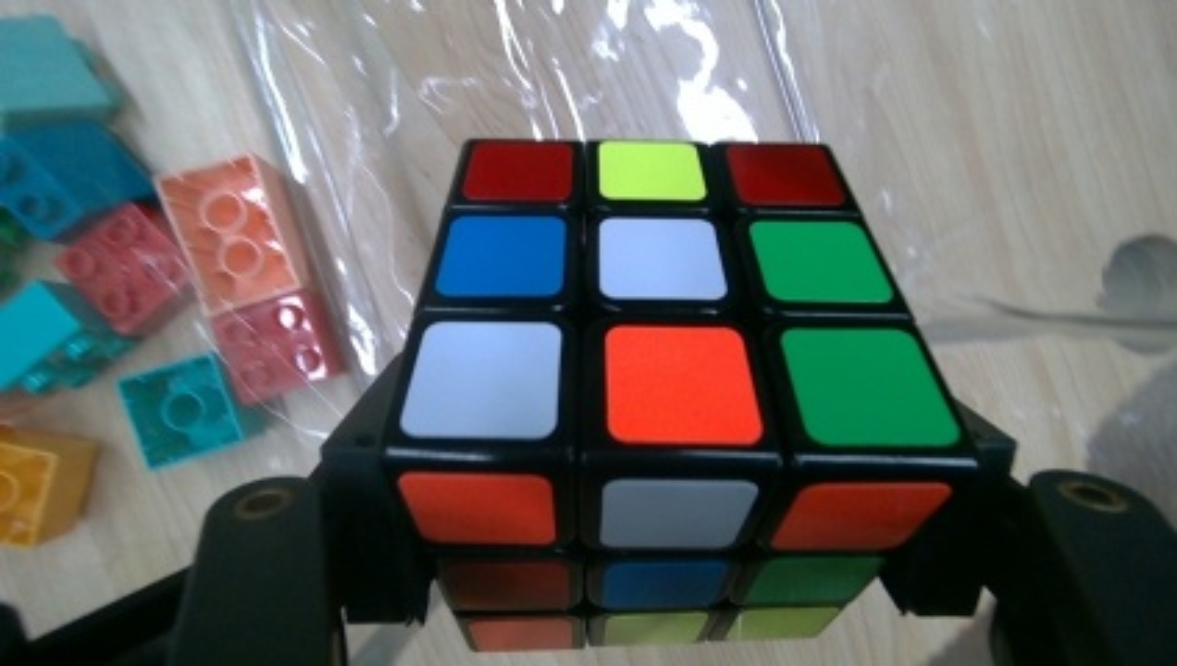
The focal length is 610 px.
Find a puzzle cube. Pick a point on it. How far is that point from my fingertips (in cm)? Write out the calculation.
Where the fingertips would meet: pixel (635, 368), depth ≈ 11.2 cm
Puzzle cube: pixel (653, 364), depth ≈ 7.1 cm
Ahead = object depth - fingertip depth = 7.1 - 11.2 = -4.1 cm
Right of the fingertips ≈ -0.1 cm
Down from the fingertips ≈ -0.3 cm
Distance = √(ahead² + right² + down²) = √((-4.1)² + (-0.1)² + (-0.3)²) = 4.1 cm
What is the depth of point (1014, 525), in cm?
6.7
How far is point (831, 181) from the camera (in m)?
0.095
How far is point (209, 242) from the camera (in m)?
0.198
